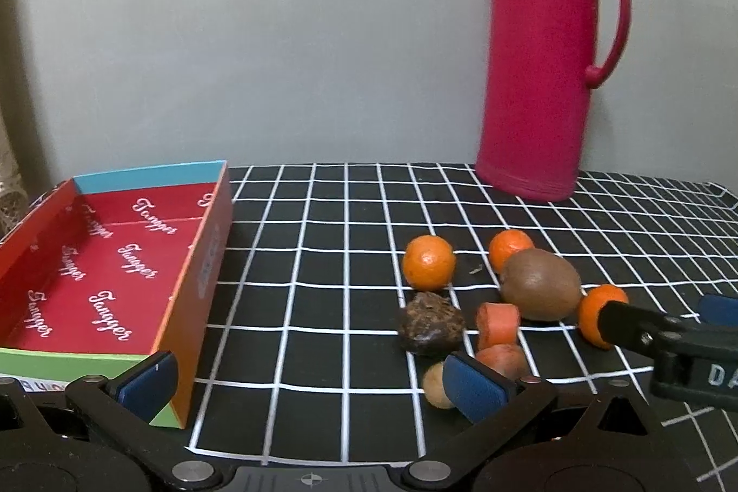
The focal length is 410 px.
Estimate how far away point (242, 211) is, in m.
0.398
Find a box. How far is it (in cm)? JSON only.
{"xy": [106, 275], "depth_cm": 30.7}
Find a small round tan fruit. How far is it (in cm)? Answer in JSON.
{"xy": [430, 378], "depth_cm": 19.5}
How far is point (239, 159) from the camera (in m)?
0.536
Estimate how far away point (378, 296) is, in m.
0.283
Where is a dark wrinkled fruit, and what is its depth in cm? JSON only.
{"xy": [430, 328], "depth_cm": 22.4}
